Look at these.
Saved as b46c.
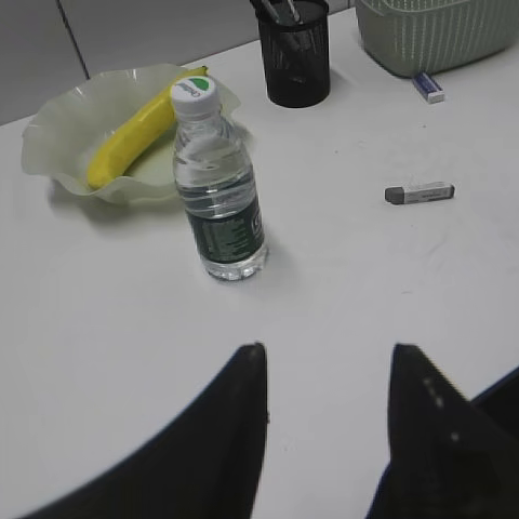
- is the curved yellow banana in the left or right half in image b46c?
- Left
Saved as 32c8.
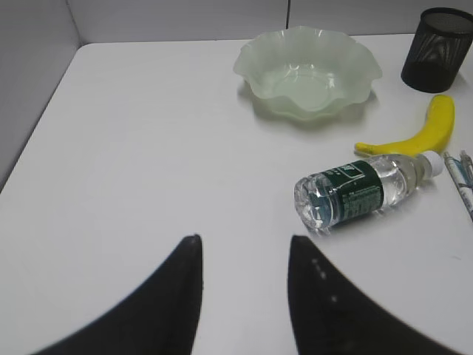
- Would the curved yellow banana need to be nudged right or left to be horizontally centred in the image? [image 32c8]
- Left
